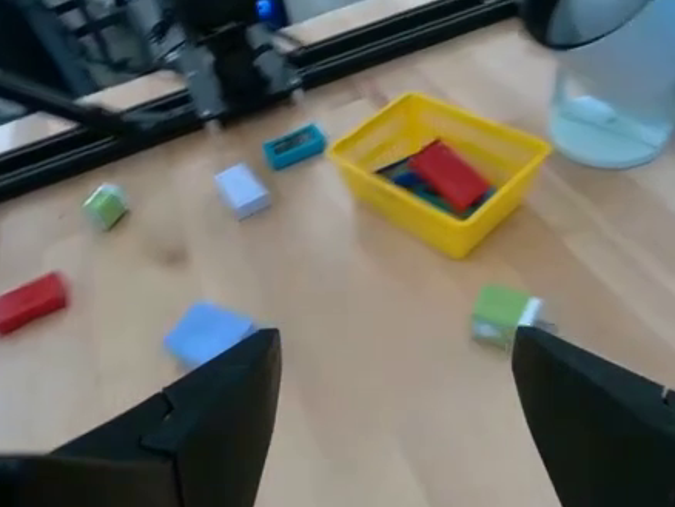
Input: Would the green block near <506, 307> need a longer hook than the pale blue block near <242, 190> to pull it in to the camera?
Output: no
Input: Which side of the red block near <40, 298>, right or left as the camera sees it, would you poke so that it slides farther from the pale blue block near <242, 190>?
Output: right
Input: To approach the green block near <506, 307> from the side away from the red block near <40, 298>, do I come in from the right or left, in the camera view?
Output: right
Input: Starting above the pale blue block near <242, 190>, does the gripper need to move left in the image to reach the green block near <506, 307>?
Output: no
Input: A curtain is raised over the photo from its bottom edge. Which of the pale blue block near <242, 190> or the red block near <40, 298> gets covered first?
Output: the red block
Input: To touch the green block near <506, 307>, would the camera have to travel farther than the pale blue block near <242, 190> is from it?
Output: no
